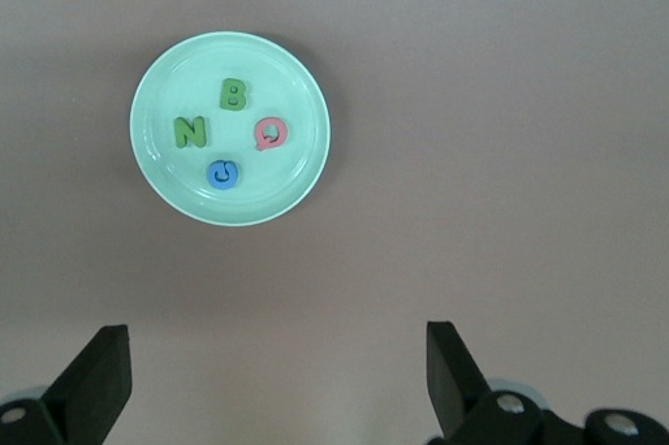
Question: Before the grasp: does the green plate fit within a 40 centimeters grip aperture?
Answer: yes

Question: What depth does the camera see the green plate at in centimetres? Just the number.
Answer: 52.0

